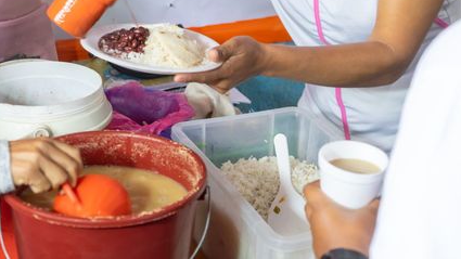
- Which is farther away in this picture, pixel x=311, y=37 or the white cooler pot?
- Pixel x=311, y=37
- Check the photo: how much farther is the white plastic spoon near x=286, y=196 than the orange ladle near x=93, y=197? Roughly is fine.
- Around 27 cm
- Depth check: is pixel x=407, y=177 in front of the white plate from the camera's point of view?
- Yep
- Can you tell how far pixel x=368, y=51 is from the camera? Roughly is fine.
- Around 175 cm
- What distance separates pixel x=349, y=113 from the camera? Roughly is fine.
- Around 202 cm
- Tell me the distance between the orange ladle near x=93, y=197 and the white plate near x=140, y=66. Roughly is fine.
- Around 35 cm
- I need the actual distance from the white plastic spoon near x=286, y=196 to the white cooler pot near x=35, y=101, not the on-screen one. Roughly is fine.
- Around 41 cm
